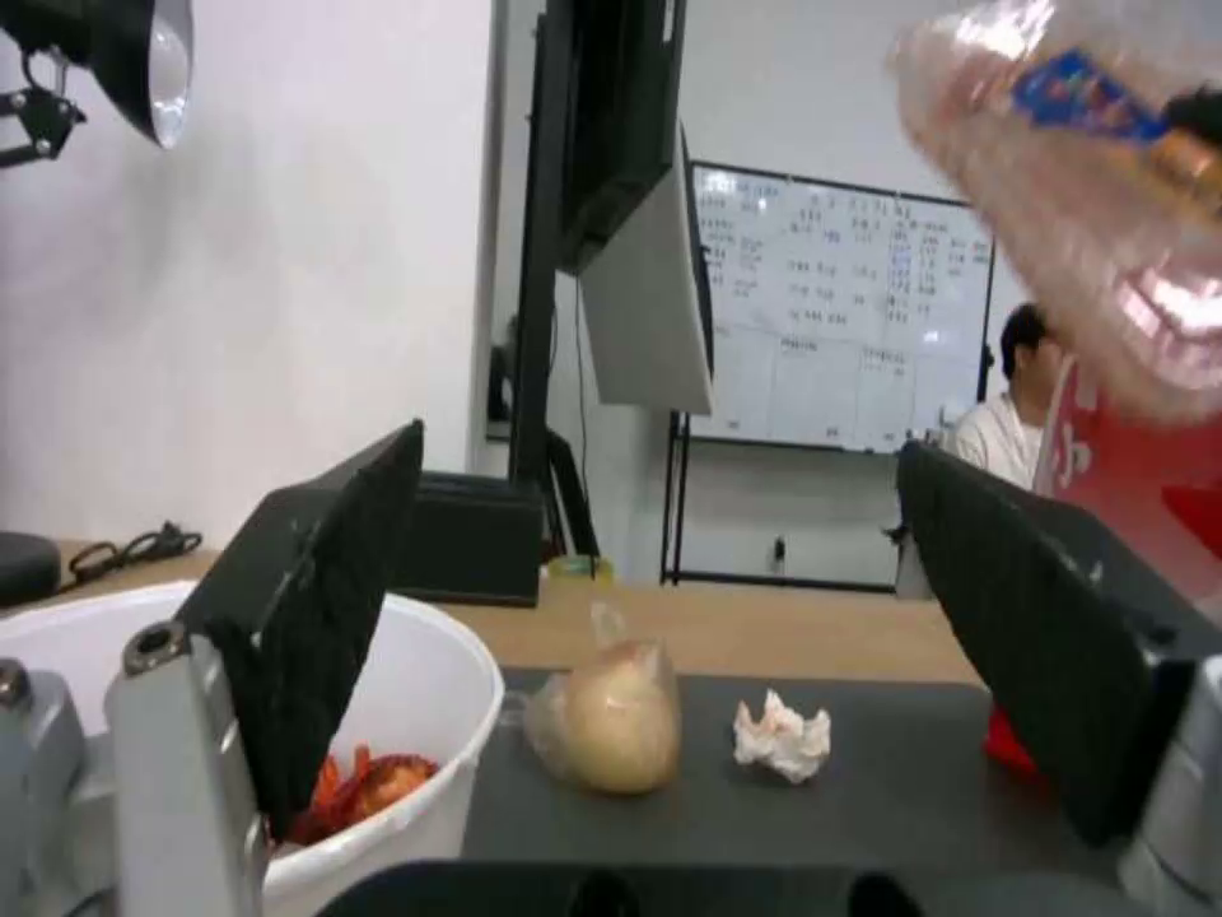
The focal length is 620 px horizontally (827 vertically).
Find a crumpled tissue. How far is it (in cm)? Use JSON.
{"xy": [783, 735], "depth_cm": 43.2}
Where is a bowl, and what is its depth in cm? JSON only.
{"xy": [421, 688], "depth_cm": 34.3}
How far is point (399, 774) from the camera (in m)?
0.31
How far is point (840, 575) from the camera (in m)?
3.36
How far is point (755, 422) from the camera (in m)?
3.04
